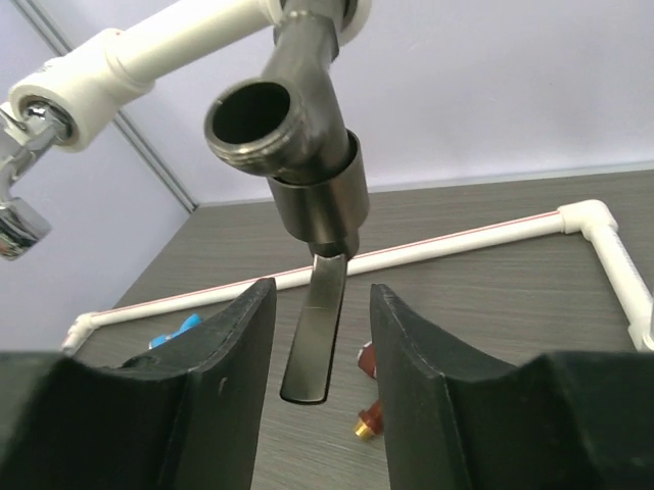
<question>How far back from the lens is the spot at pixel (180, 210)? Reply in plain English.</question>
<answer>The spot at pixel (180, 210) sits about 102.8 cm away.</answer>
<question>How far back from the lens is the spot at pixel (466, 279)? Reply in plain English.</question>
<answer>The spot at pixel (466, 279) sits about 49.4 cm away.</answer>
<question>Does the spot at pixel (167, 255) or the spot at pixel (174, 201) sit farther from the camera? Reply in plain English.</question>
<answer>Farther: the spot at pixel (174, 201)</answer>
